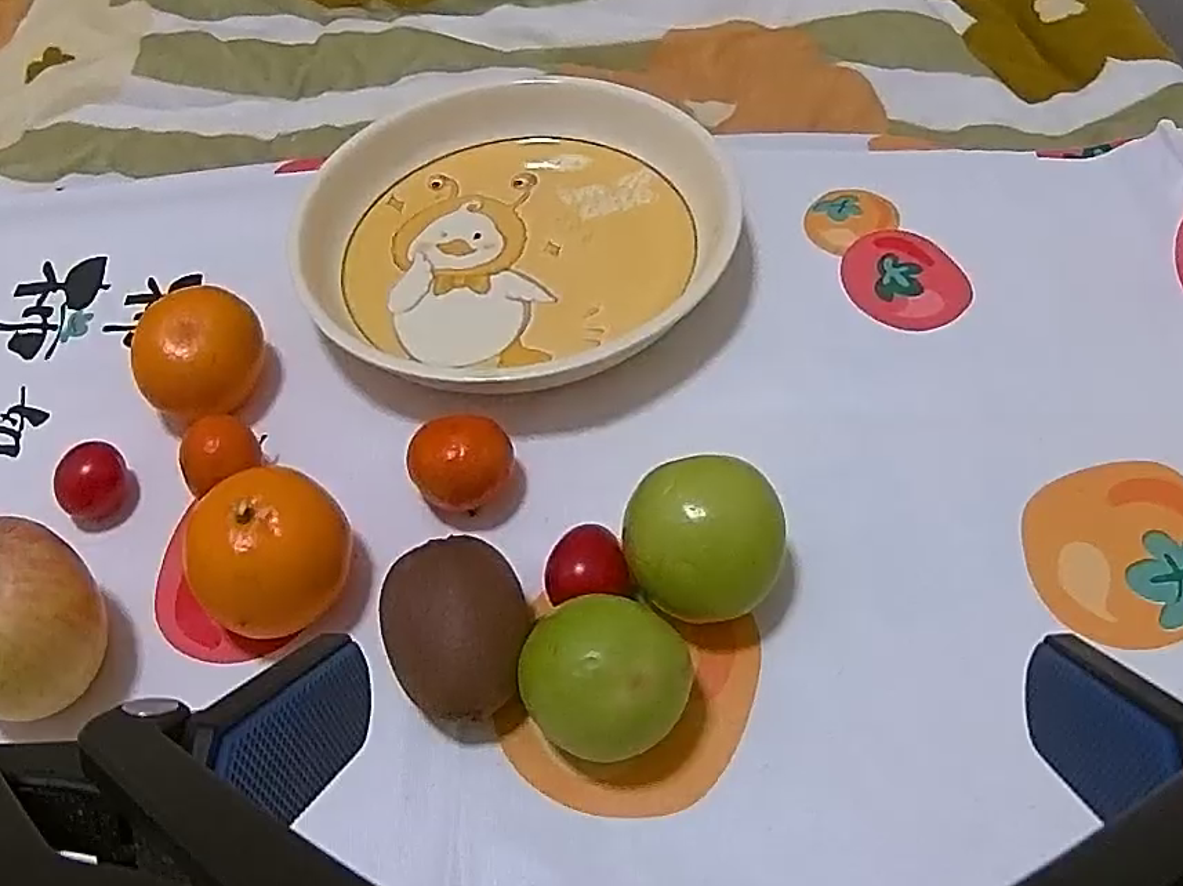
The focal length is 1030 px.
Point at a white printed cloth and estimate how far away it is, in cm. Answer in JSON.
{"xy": [924, 435], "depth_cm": 40.6}
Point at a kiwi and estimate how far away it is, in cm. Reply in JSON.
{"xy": [453, 625], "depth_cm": 31.8}
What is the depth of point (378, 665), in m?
0.341
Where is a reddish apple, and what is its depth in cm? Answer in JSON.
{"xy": [15, 618], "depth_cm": 28.5}
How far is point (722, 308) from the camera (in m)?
0.448
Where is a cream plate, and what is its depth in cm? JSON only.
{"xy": [523, 102], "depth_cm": 50.3}
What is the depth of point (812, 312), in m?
0.448
